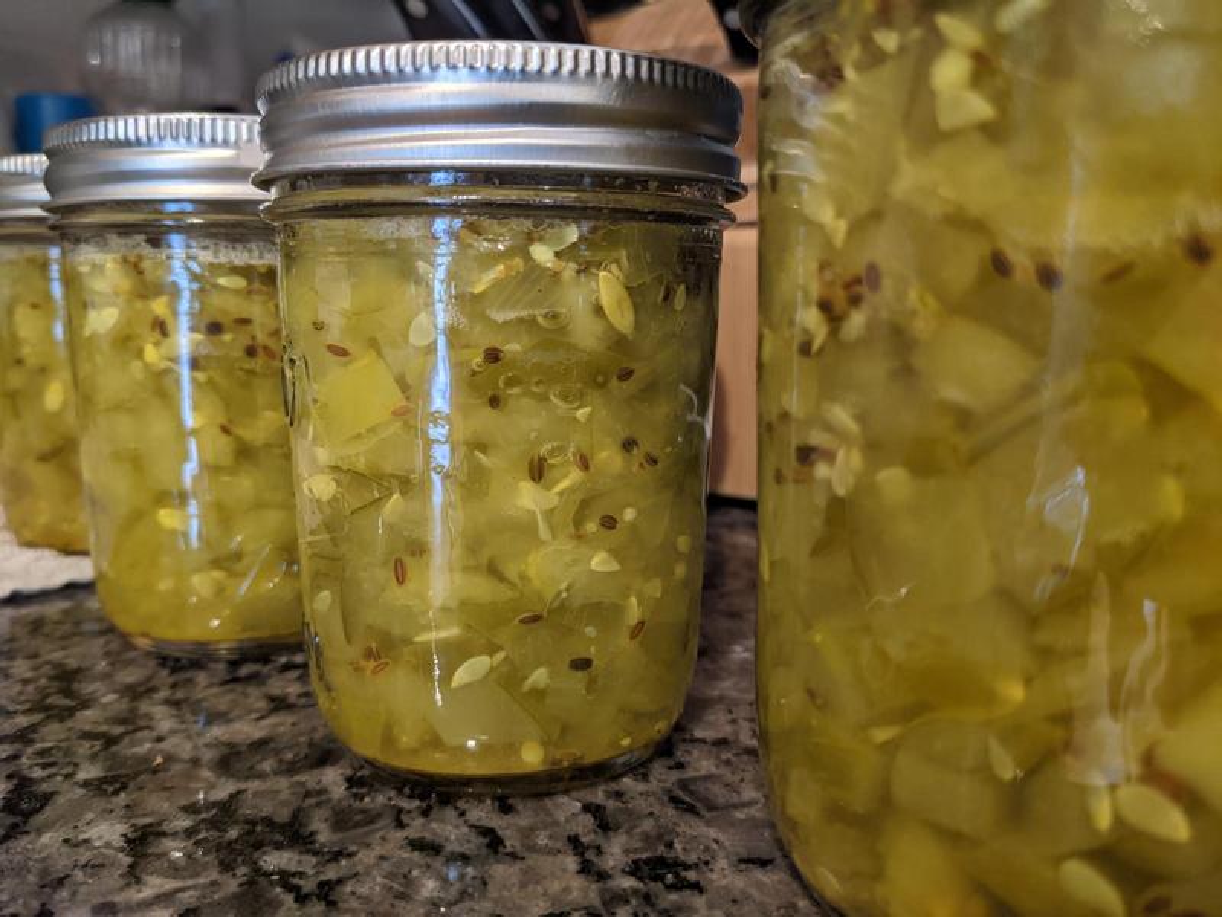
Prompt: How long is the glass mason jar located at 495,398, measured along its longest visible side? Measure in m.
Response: 0.106 meters

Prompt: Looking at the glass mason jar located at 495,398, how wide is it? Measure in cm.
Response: 6.0 centimeters

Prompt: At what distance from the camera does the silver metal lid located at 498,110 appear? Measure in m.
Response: 0.226 meters

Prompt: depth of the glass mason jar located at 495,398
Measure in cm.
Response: 23.6 centimeters

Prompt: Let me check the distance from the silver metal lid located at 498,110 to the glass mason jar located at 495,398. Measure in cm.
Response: 4.0 centimeters

